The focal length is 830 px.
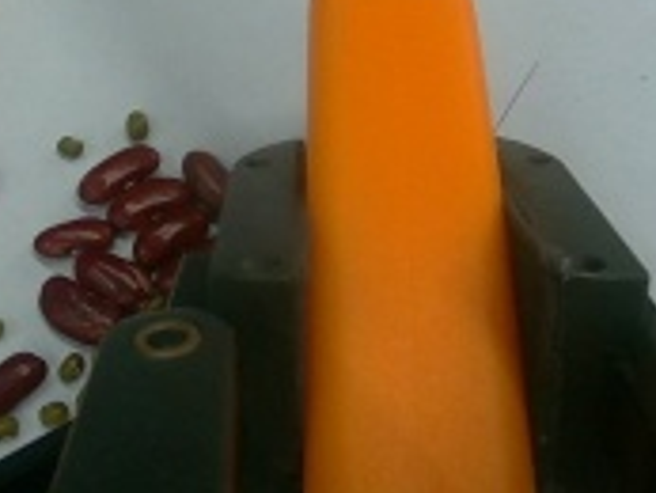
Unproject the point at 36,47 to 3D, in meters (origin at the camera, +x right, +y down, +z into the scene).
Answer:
(-0.062, -0.043, 0.172)

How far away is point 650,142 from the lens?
17.9 cm

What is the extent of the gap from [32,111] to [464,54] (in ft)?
0.33

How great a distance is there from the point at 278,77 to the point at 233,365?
4.54 inches

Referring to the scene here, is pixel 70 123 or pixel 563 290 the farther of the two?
pixel 70 123

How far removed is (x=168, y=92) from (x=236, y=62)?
1.6cm

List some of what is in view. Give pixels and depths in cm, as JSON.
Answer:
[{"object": "orange brush handle", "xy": [403, 183], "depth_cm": 9.2}, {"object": "beans", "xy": [92, 259], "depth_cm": 15.2}]

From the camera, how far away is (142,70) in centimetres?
17.2

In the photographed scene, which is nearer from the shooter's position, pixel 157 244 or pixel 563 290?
pixel 563 290

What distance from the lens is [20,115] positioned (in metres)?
0.17

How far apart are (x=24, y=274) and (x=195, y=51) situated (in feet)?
0.20

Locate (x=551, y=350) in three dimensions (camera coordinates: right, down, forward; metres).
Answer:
(0.021, 0.010, 0.078)

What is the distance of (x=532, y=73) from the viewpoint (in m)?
0.18

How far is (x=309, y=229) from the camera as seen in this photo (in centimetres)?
9.1

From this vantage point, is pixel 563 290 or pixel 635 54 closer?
pixel 563 290

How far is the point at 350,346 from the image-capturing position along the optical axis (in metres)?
0.08

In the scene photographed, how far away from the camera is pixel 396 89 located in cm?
9.9

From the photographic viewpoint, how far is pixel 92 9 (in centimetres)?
17.7
